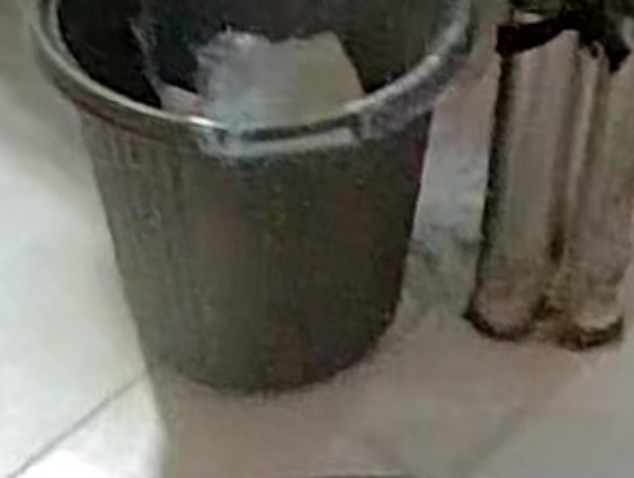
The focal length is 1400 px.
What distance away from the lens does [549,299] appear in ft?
3.07

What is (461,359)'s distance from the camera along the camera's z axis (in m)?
0.95

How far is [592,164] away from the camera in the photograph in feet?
2.85

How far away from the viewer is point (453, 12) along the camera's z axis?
2.537 feet

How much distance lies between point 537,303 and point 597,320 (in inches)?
1.75

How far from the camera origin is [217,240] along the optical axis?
834 millimetres

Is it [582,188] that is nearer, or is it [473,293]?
[582,188]

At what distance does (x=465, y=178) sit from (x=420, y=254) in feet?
0.20

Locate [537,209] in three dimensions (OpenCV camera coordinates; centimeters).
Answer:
(14.0, -1.9, 88.5)

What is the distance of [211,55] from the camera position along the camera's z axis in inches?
34.95

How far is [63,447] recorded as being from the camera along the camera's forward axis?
2.918ft

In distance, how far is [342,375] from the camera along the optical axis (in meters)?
0.92

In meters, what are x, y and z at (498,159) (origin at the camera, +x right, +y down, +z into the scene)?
(0.112, -0.049, 0.864)

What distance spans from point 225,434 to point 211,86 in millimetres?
215

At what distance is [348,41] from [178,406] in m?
0.26

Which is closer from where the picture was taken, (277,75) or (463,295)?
(277,75)

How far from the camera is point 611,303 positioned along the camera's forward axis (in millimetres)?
935

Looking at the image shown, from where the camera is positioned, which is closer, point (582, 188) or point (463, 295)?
point (582, 188)

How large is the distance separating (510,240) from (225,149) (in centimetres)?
24.9

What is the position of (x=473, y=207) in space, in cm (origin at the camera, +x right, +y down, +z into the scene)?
(10.8, -2.1, 96.4)

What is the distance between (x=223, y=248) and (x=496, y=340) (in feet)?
0.75
